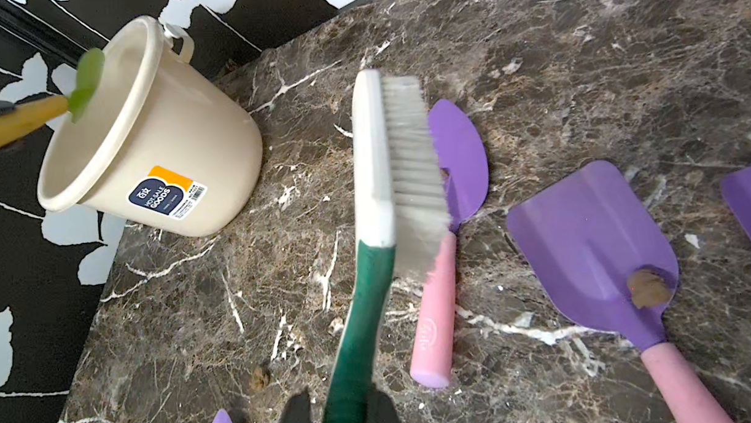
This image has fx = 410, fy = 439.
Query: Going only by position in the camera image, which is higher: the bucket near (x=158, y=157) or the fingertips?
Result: The bucket near (x=158, y=157) is higher in the camera image.
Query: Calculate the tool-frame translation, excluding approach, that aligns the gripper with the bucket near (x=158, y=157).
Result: Move the gripper 0.174 m left and 0.079 m down.
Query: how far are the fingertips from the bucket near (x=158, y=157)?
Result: Distance is 0.355 m.
